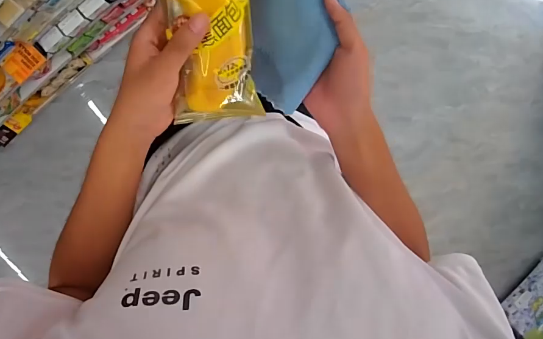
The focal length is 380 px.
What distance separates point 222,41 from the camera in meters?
0.294

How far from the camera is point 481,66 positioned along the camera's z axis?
1.568 m

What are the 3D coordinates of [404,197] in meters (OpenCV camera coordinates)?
(0.161, 0.031, 0.426)

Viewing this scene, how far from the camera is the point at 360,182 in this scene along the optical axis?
0.408 m

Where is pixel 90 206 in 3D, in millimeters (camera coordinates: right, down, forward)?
(-181, 37, 345)

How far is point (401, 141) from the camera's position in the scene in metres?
1.663

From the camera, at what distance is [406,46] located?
4.844ft

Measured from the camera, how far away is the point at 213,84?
31.6 cm

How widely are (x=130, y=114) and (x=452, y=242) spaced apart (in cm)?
178.1

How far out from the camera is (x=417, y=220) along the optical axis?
0.439m

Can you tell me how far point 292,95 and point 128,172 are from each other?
0.611 feet

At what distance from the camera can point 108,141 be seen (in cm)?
32.1

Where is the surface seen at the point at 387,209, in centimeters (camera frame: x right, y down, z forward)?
(13.6, 4.3, 41.7)

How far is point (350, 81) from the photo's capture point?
360 millimetres

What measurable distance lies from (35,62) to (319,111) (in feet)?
2.577

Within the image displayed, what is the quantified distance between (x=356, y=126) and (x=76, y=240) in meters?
0.319
